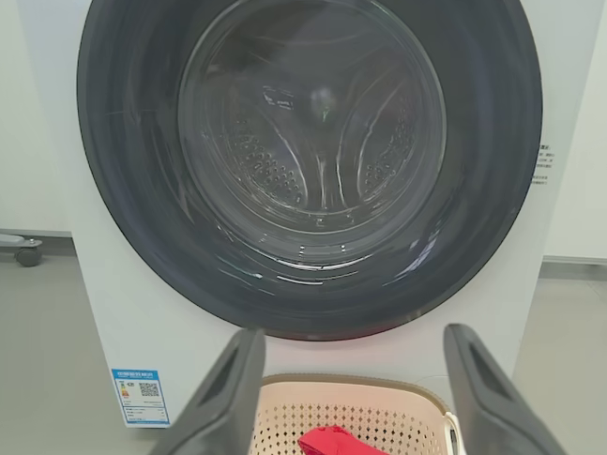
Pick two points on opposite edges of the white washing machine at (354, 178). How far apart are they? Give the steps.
Real size ≈ 60.5 cm
Opposite edges: (62, 178), (557, 178)
Apparent size = 557 − 62 = 495 px
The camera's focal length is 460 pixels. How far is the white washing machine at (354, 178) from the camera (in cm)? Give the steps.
Distance from the camera = focal length × real size ÷ apparent size = 460 × 60.5 ÷ 495 = 56.2 cm
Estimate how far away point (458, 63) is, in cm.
47.5
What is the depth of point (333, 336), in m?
0.601
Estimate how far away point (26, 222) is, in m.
1.085
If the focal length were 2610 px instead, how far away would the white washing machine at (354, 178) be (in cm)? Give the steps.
Distance from the camera = focal length × real size ÷ apparent size = 2610 × 60.5 ÷ 495 = 319.0 cm
